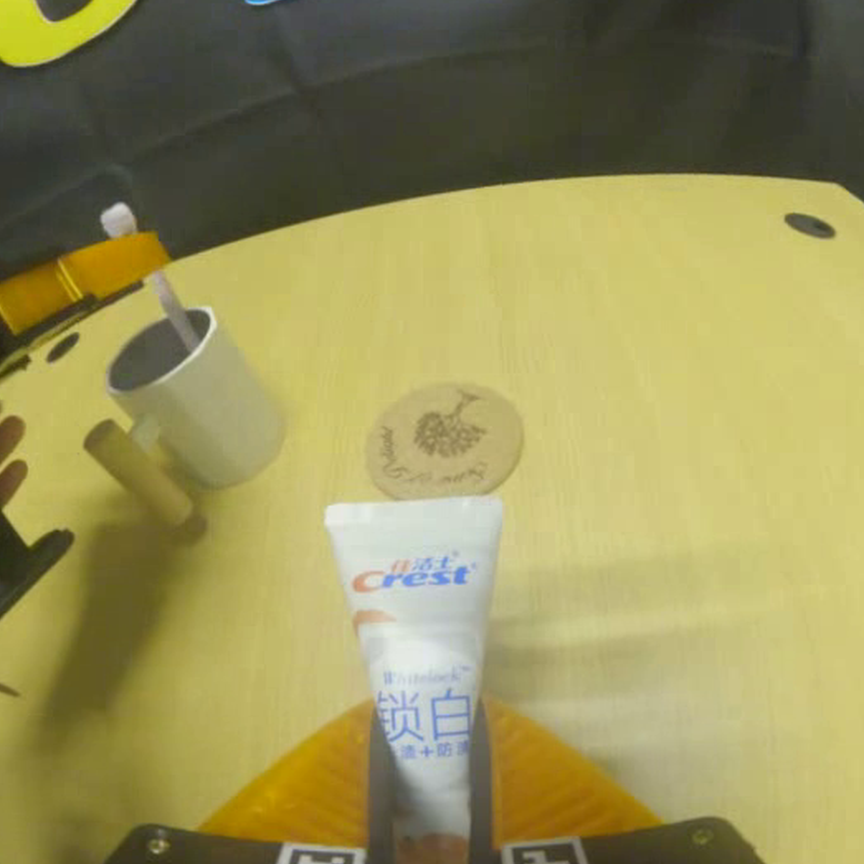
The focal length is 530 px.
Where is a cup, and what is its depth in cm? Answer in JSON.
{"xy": [192, 394], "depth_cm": 26.9}
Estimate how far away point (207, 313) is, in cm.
28.1
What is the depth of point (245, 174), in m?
0.55
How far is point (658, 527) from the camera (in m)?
0.25
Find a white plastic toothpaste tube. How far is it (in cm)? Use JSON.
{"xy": [412, 545], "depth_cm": 12.8}
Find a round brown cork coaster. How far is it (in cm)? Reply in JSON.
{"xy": [448, 435], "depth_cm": 31.8}
